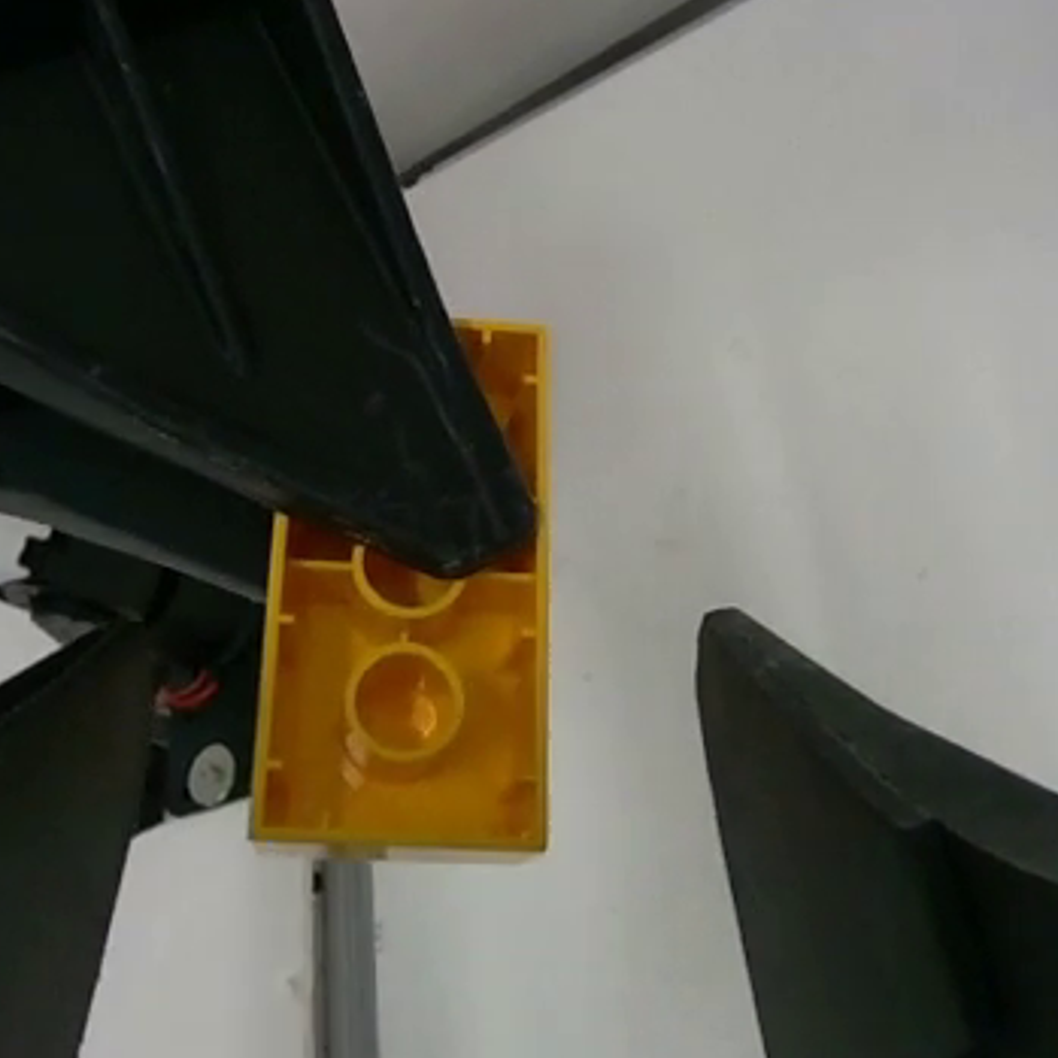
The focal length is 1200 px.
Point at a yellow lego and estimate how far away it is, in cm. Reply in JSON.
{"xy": [404, 680], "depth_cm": 13.3}
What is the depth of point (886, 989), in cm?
8.6
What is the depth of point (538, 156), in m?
0.651
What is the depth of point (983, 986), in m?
0.070
